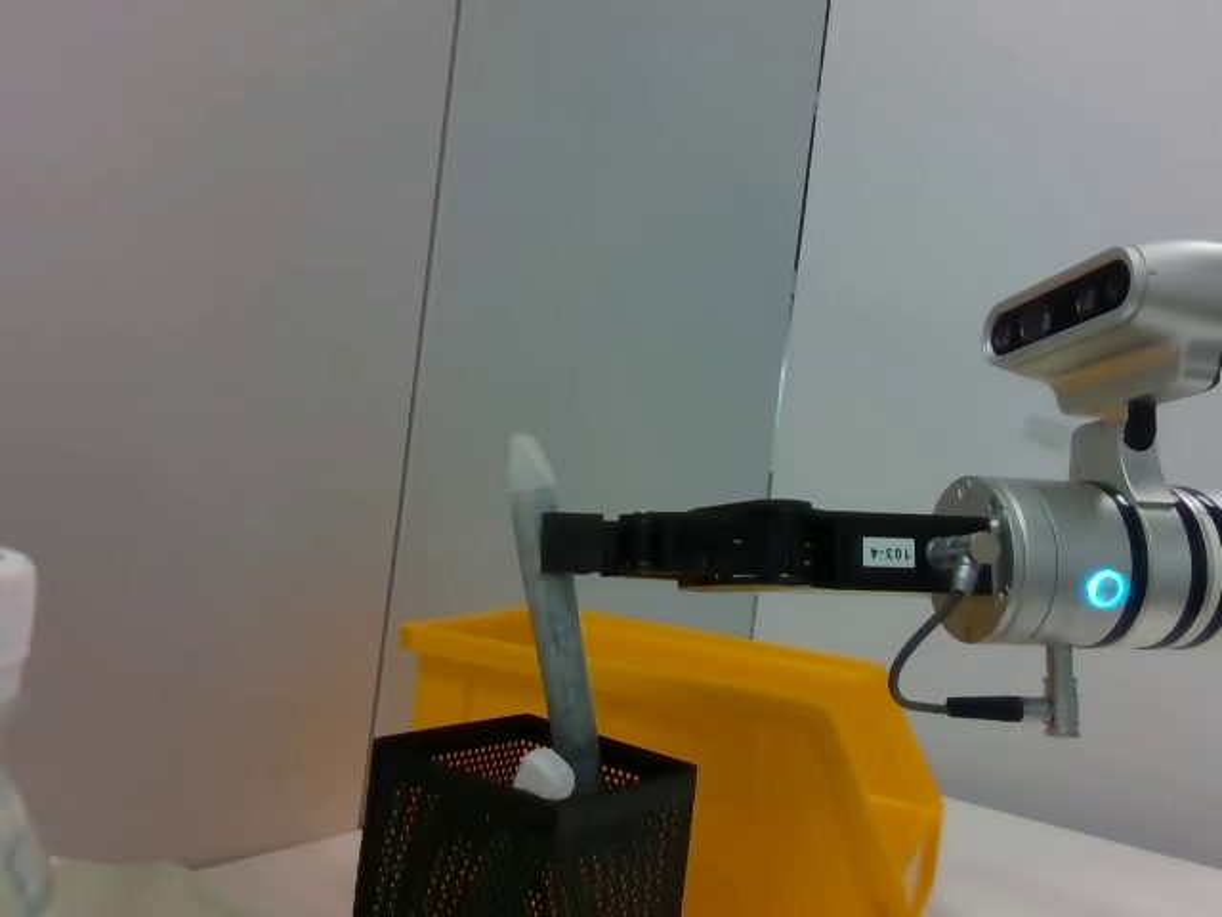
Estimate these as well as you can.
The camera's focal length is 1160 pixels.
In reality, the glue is 1.5 cm wide.
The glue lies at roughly 31.0 cm from the camera.
